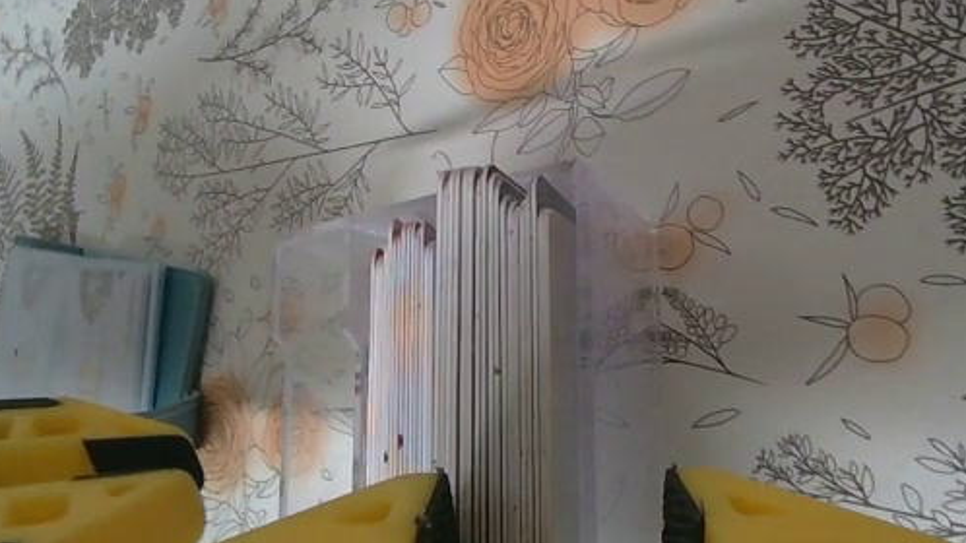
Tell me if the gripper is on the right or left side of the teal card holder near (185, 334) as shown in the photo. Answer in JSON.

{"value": "right"}

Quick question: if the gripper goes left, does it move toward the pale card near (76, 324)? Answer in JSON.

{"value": true}

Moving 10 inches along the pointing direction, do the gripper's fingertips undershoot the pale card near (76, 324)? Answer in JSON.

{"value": false}

